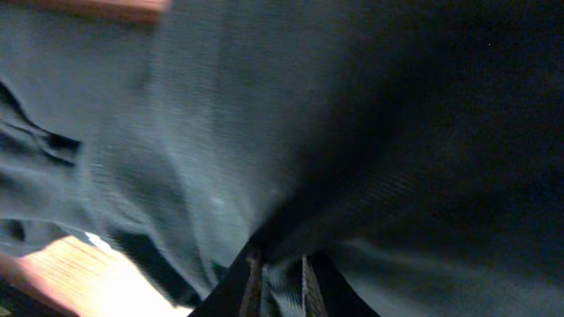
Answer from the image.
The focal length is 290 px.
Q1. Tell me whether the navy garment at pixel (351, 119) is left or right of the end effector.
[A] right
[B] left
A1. A

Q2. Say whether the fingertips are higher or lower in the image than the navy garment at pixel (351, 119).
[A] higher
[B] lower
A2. B

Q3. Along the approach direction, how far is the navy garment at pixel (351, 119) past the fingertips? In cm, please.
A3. 2.0 cm.

